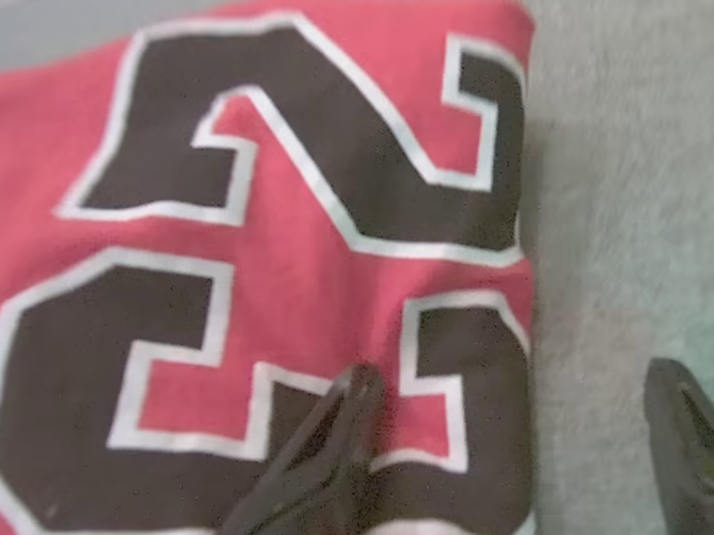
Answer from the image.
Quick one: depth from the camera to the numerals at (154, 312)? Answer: 4.0 in
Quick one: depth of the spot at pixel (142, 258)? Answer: 4.1 in
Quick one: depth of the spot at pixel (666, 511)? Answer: 3.2 in
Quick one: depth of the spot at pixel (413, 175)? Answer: 4.3 in
